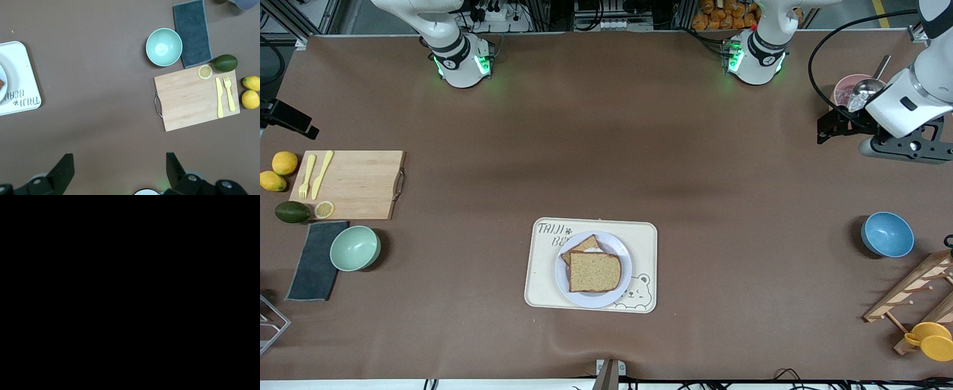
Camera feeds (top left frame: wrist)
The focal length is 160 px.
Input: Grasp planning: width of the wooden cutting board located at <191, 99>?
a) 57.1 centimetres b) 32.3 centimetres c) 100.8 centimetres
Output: b
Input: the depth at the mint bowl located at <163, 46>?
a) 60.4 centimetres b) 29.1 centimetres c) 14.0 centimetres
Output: a
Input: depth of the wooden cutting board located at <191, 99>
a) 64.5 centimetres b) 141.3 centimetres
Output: a
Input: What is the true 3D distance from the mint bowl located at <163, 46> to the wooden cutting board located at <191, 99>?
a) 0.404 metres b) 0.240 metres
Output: b
